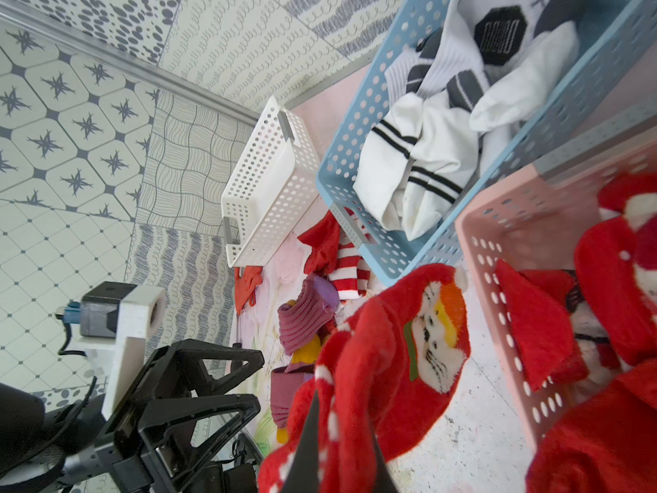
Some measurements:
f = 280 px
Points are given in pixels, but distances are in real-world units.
[INFO] d(the point at (488, 112), the point at (451, 85)): 7 centimeters
[INFO] the point at (383, 147) depth: 31 centimeters
[INFO] range to the point at (249, 101): 74 centimeters
[INFO] distance between the point at (249, 101) and the point at (383, 147): 57 centimeters
[INFO] the point at (194, 454) camera distance: 22 centimeters
[INFO] camera depth of the point at (451, 85): 26 centimeters
[INFO] the point at (382, 21)/the point at (118, 364) farther from lens: the point at (382, 21)
